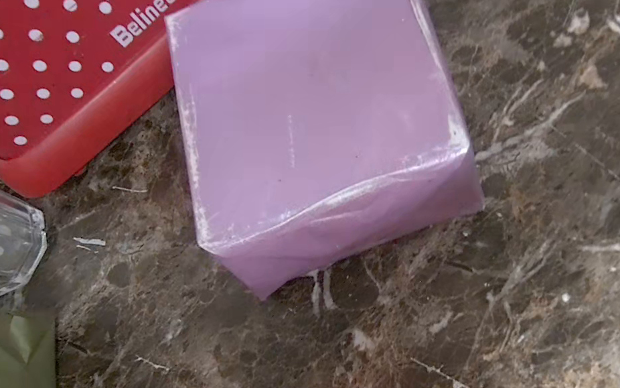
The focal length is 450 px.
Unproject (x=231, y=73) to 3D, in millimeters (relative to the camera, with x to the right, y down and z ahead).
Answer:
(-36, -54, 237)

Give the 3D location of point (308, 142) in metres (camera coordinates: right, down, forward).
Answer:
(0.001, -0.021, 0.211)

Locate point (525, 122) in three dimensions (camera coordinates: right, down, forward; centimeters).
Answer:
(12.9, -4.0, 25.5)

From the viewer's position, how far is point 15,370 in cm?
28.4

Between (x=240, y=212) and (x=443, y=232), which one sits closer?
(x=240, y=212)

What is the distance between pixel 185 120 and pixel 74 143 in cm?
12.5

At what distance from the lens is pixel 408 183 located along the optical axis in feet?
0.629

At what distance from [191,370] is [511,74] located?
0.259 metres

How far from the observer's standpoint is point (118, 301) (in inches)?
12.36

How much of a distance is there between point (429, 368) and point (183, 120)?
0.174m

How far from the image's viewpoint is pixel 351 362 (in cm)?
24.9

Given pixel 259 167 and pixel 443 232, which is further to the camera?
pixel 443 232

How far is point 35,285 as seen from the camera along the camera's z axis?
1.118 ft

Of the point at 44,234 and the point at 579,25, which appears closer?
the point at 579,25

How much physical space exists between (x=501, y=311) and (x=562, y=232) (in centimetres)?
5.4

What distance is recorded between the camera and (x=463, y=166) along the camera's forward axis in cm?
19.0

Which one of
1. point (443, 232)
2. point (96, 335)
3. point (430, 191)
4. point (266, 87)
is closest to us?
point (430, 191)

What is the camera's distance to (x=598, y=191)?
229 millimetres

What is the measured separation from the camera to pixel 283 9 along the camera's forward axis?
0.239 meters

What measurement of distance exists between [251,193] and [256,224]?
0.014 meters

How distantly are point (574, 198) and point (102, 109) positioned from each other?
295 mm

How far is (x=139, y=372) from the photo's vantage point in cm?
29.3

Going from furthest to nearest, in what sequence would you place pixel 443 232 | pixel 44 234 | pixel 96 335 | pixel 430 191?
pixel 44 234 → pixel 96 335 → pixel 443 232 → pixel 430 191
